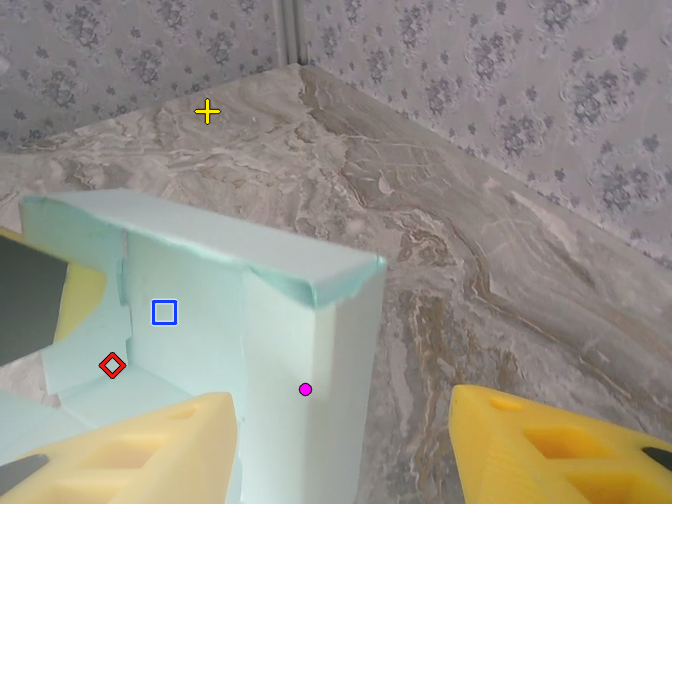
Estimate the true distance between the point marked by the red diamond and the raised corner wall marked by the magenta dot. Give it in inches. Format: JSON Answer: {"estimate_in": 6.1}
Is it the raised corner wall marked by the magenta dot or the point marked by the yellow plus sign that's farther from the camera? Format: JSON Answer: {"estimate": "point marked by the yellow plus sign"}
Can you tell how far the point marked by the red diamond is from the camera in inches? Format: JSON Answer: {"estimate_in": 8.4}
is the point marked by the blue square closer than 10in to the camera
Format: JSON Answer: {"estimate": true}
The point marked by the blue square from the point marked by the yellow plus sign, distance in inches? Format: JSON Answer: {"estimate_in": 16.9}
